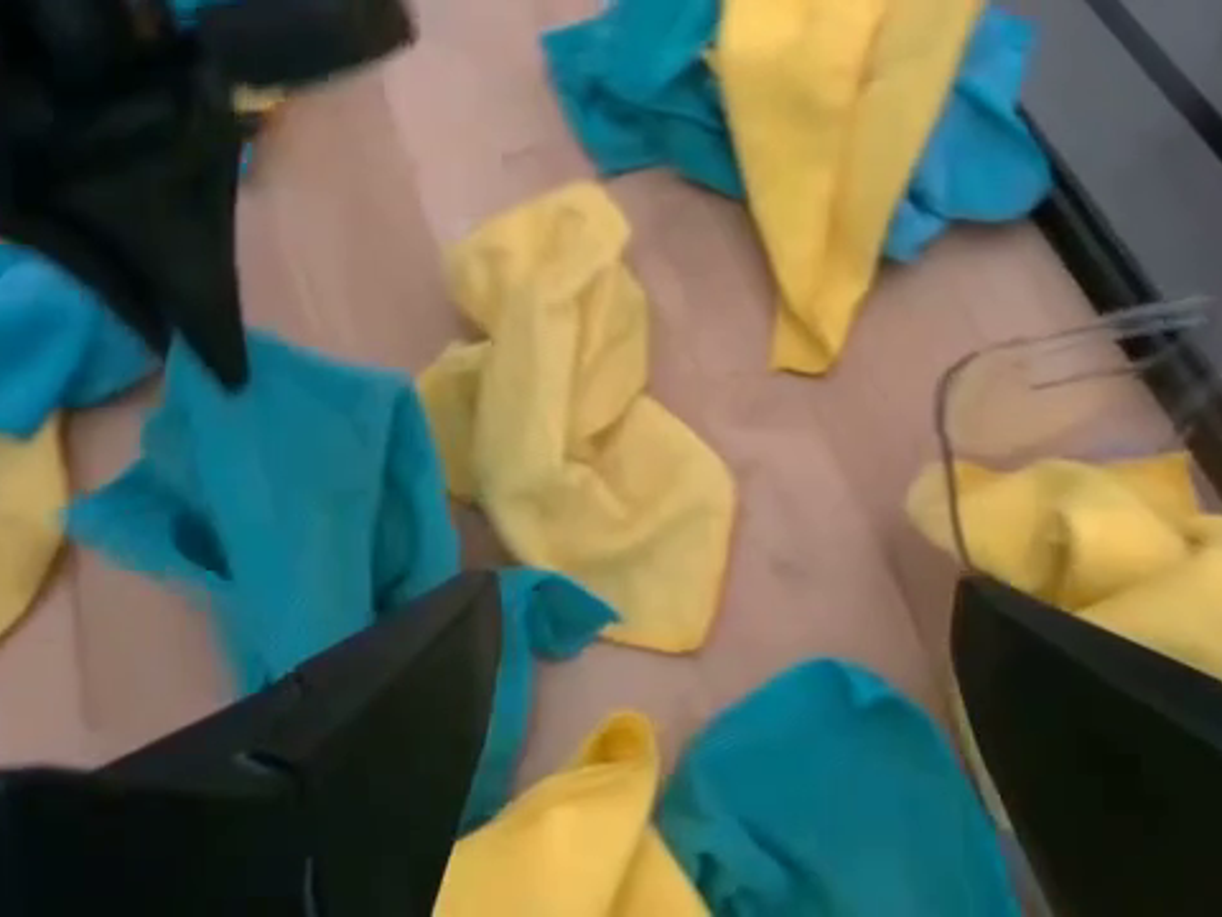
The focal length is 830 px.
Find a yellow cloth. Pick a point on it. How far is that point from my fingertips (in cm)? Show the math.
Where the fingertips would meet: pixel (741, 603), depth ≈ 10.9 cm
Yellow cloth: pixel (599, 485), depth ≈ 35.0 cm
Forward = object depth - fingertip depth = 35.0 - 10.9 = 24.1 cm
Right of the fingertips ≈ -3.7 cm
Down from the fingertips ≈ -0.9 cm
Total distance = √(forward² + right² + down²) = √(24.1² + (-3.7)² + (-0.9)²) = 24.4 cm
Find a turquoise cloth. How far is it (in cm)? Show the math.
Pixel: (821, 818)
Edge pixels: (668, 788), (971, 788)
Apparent size = 971 - 668 = 303 px
Physical size ≈ 11.4 cm
Distance = focal length · physical size / apparent size = 830 · 11.4 / 303 = 31.2 cm
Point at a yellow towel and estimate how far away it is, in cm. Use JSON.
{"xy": [833, 67], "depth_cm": 38.4}
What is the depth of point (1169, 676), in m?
0.076
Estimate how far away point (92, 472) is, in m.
0.369
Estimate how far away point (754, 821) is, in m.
0.302
